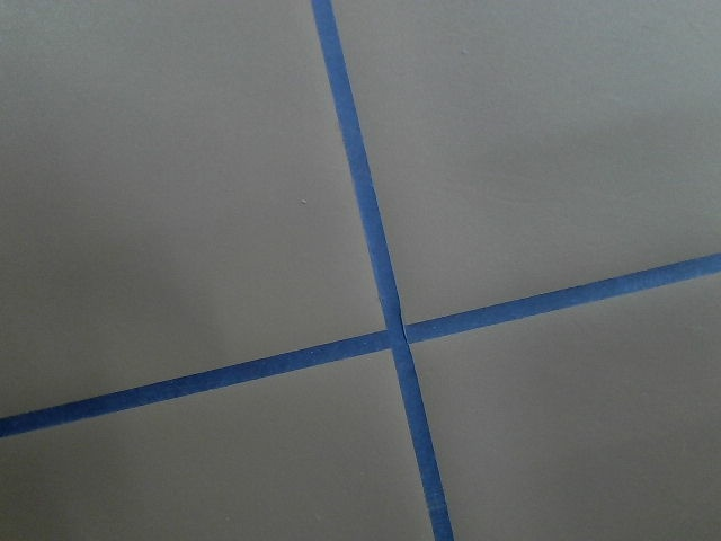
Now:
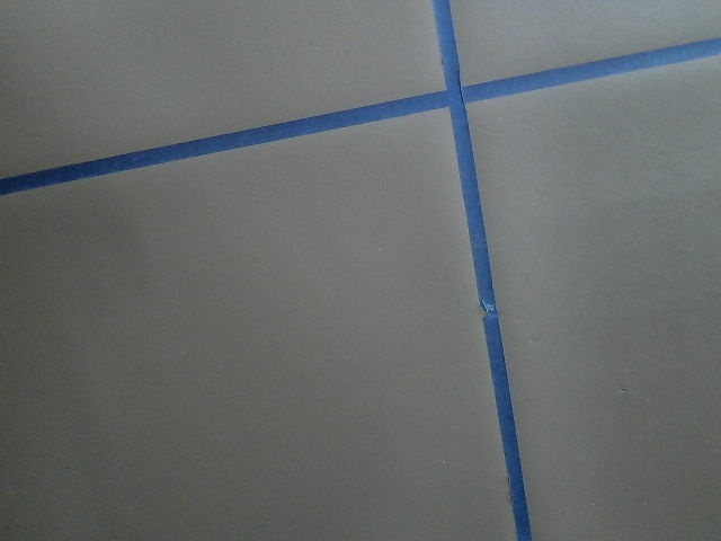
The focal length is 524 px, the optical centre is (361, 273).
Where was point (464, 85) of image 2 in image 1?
[407, 323]
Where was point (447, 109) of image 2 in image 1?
[389, 351]
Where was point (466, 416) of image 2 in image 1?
out of view
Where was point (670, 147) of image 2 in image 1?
[652, 383]
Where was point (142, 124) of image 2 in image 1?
[27, 382]
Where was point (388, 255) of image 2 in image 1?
[329, 522]
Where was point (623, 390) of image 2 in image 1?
out of view
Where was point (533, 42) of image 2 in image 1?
[484, 272]
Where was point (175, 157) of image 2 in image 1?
[67, 418]
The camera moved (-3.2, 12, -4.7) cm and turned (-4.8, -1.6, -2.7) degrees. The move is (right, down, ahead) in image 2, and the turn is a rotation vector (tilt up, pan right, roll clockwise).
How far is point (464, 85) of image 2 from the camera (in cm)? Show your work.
In image 1: (407, 323)
Lens distortion: small
Corrected for the turn = (407, 323) rotated by (4.8, 1.6, 2.7) degrees = (420, 281)
Disparity in y = 281 - 85 = 196 px
Pixels from centre = 281 - 273 = 8 px
Depth = (focal length · move down - pixels from centre · move ahead) / disparity = (524 · 12 - 8 · (-4.7)) / 196 = (6288 - (-37.6)) / 196 = 6325.6 / 196 = 32.3 cm
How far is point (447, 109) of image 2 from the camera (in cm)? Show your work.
In image 1: (389, 351)
Lens distortion: small
Corrected for the turn = (389, 351) rotated by (4.8, 1.6, 2.7) degrees = (401, 308)
Disparity in y = 308 - 109 = 199 px
Pixels from centre = 308 - 273 = 35 px
Depth = (focal length · move down - pixels from centre · move ahead) / disparity = (524 · 12 - 35 · (-4.7)) / 199 = (6288 - (-164.5)) / 199 = 6452.5 / 199 = 32.4 cm
